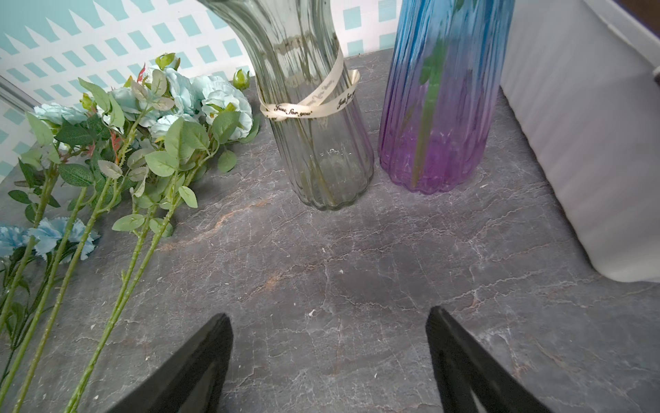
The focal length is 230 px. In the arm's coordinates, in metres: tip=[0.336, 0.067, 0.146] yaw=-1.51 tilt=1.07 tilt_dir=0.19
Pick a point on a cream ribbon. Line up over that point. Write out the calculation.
Cream ribbon: pixel (310, 108)
Spot straight below the gripper: (361, 350)
Gap right in the image ≈ -0.013 m
Gap up in the image ≈ 0.137 m
Image right, in the arm's axes = (cos(yaw), sin(yaw)) = (cos(-1.51), sin(-1.51)) = (0.061, -0.998)
Image up, in the arm's axes = (-sin(yaw), cos(yaw)) = (0.998, 0.061)
Move = gap right · image right + gap up · image up = -0.013 · (0.061, -0.998) + 0.137 · (0.998, 0.061) = (0.136, 0.021) m
Goal = tip + move = (0.336, 0.067) + (0.136, 0.021) = (0.472, 0.088) m
Length of the move = √(0.136² + 0.021²) = 0.138 m
Already lined up (within 0.02 m)? 0.138 ≥ 0.02, so no
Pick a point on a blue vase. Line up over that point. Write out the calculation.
Blue vase: pixel (450, 45)
Spot straight below the gripper: (361, 350)
Gap right in the image ≈ 0.087 m
Gap up in the image ≈ 0.154 m
Image right, in the arm's axes = (cos(yaw), sin(yaw)) = (cos(-1.51), sin(-1.51)) = (0.061, -0.998)
Image up, in the arm's axes = (-sin(yaw), cos(yaw)) = (0.998, 0.061)
Move = gap right · image right + gap up · image up = 0.087 · (0.061, -0.998) + 0.154 · (0.998, 0.061) = (0.159, -0.077) m
Goal = tip + move = (0.336, 0.067) + (0.159, -0.077) = (0.495, -0.010) m
Length of the move = √(0.159² + (-0.077)²) = 0.177 m
Already lined up (within 0.02 m)? 0.177 ≥ 0.02, so no
